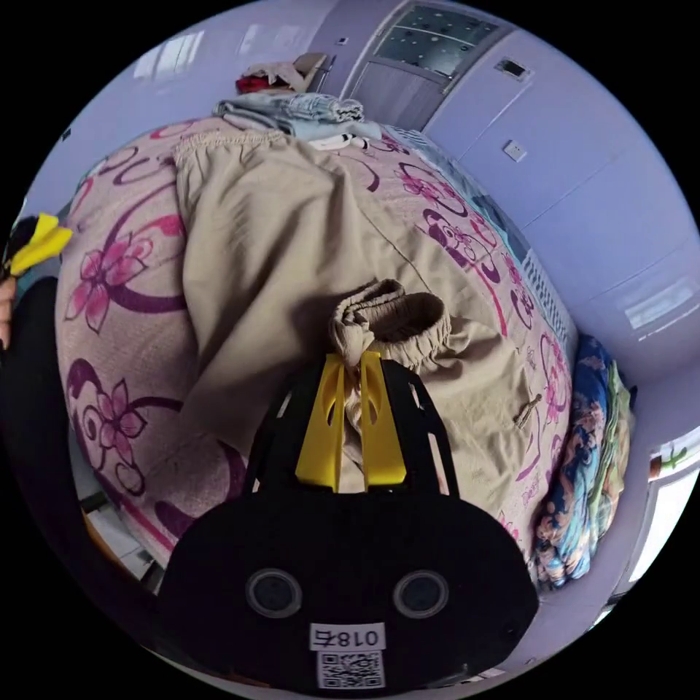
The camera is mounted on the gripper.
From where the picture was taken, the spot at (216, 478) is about 6 in away.
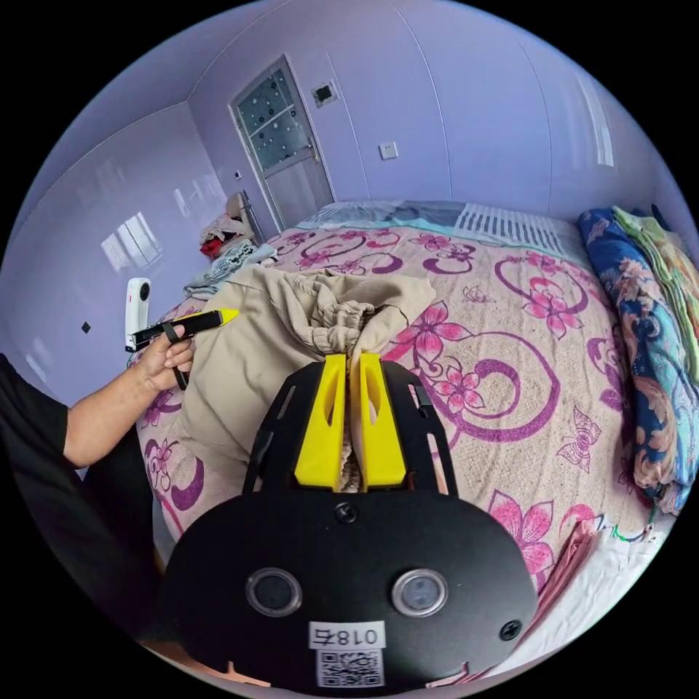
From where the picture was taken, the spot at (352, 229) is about 33 in away.
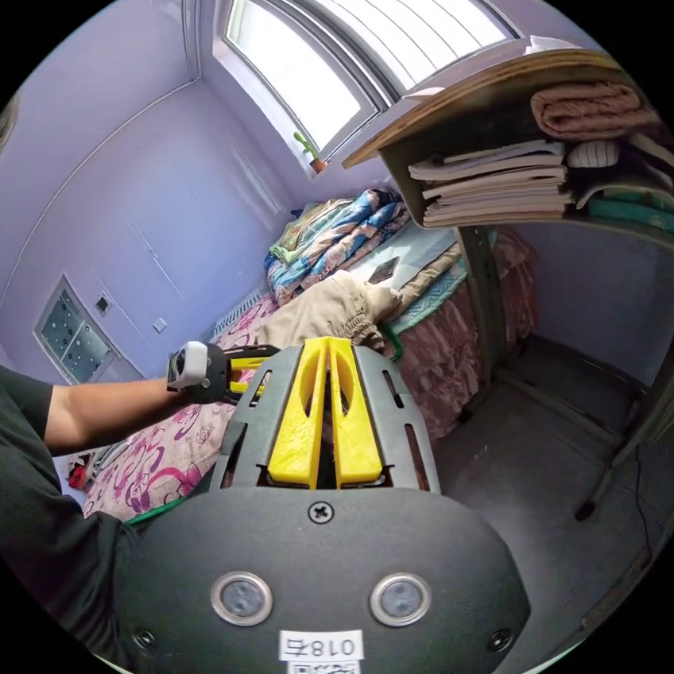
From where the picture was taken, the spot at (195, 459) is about 18 in away.
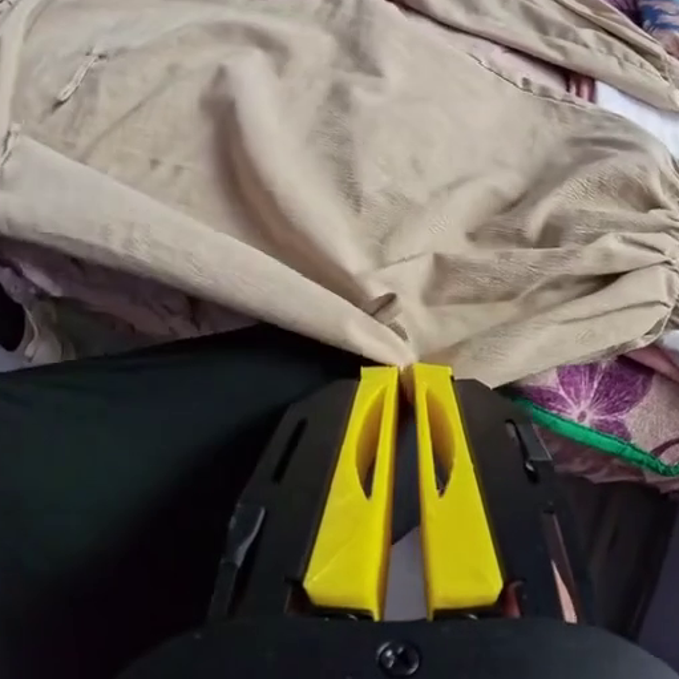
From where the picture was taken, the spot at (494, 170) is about 10 in away.
